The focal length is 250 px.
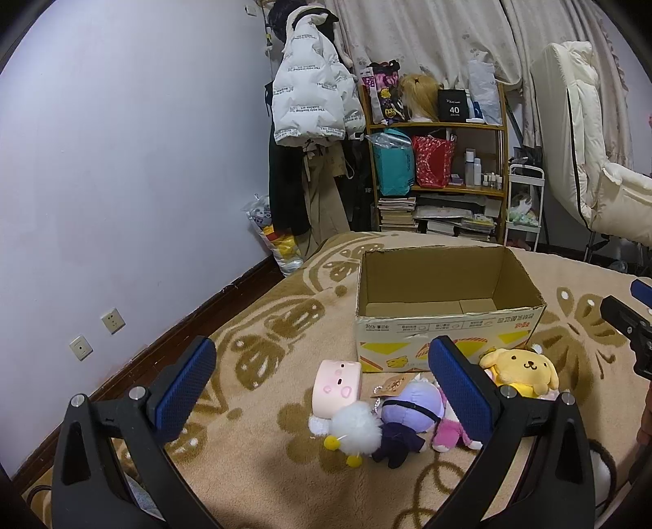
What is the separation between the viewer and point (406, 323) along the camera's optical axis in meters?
0.251

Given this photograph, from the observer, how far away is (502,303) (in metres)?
0.336

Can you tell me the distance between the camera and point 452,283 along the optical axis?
0.375 meters

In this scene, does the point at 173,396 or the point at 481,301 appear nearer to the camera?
the point at 173,396

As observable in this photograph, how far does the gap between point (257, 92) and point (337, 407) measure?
154.4 centimetres

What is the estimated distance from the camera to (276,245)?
132.5 cm

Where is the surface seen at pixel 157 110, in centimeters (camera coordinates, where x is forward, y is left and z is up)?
(76.3, 72.2, 68.0)

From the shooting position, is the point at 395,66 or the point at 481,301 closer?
the point at 481,301

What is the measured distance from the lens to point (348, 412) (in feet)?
0.727

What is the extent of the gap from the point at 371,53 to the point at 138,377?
2040mm

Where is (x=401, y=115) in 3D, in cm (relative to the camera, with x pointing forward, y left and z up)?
(103.3, -38.8, 73.7)

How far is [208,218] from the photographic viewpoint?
112.5cm

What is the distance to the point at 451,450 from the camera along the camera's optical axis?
198 mm

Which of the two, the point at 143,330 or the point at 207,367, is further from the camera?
the point at 143,330

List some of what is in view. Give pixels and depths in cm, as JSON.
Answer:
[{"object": "purple doll", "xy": [410, 415], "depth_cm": 21.9}, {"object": "yellow dog plush", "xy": [518, 368], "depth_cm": 20.6}, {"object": "wall", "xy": [122, 163], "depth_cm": 71.2}, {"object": "cluttered shelf", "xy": [440, 163], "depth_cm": 103.2}, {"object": "white pompom", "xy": [353, 427], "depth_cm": 20.6}, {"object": "pink block plush", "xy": [337, 381], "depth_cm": 26.3}]

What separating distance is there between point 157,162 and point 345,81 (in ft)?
2.961

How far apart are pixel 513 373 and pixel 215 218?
1.262 metres

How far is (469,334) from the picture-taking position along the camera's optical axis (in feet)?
0.813
